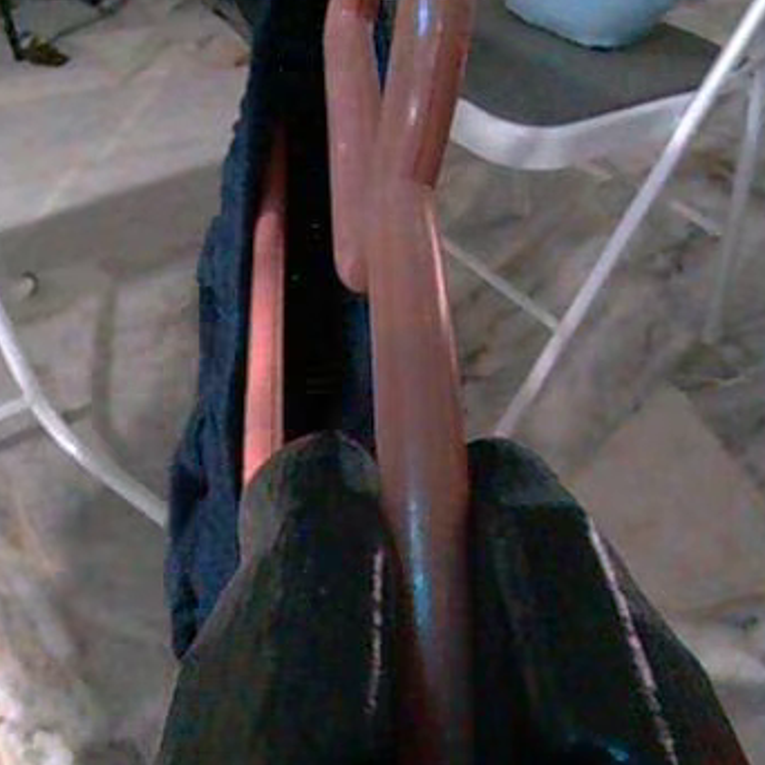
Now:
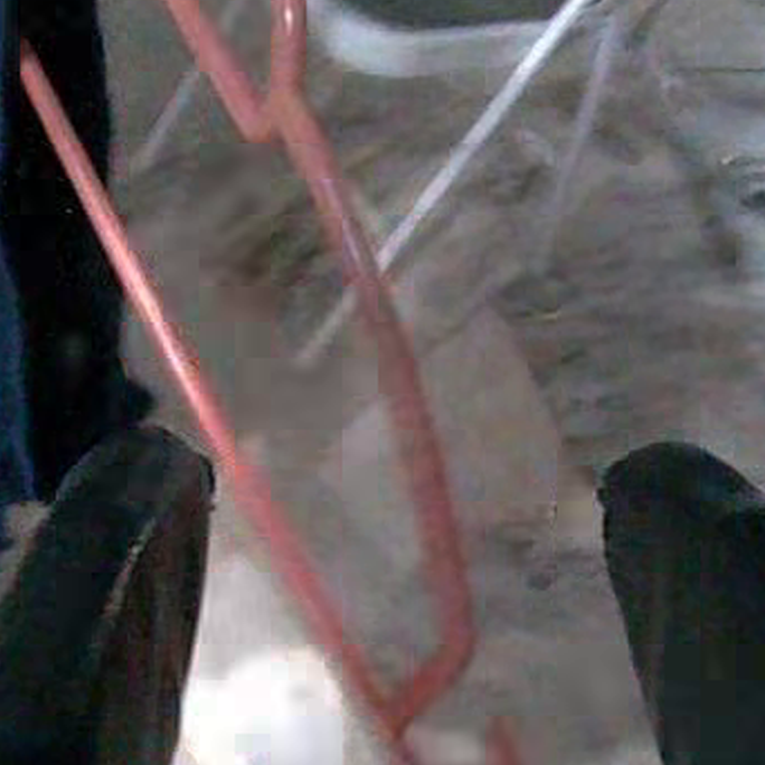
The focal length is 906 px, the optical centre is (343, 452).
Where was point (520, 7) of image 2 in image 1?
[664, 84]
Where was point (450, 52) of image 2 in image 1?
[600, 138]
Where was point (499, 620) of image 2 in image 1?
[741, 706]
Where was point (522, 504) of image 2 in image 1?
[739, 580]
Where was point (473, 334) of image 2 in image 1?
[653, 411]
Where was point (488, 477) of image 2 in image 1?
[697, 556]
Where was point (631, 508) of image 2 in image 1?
on the gripper
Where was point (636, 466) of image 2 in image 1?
on the gripper
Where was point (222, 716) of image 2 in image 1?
out of view
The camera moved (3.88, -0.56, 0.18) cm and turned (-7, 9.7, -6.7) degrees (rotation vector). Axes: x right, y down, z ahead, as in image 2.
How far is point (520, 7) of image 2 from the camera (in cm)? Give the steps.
Match in image 1: (664, 84)
Lens distortion: small
Corrected for the turn = (664, 84) rotated by (7, -9.7, 6.7) degrees = (559, 2)
Parallax in x = 559 - 520 = 39 px
Pixels from centre = 559 - 343 = 216 px
Depth = (focal length × move right - pixels from centre × move ahead) / parallax = (906 × 3.88 - 216 × 0.18) / 39 = (3515.28 - 38.88) / 39 = 3476.4 / 39 = 89.1 cm
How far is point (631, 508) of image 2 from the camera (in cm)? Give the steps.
Match in image 1: it moves with the camera, so can't triangulate
Depth ≈ 9.6 cm
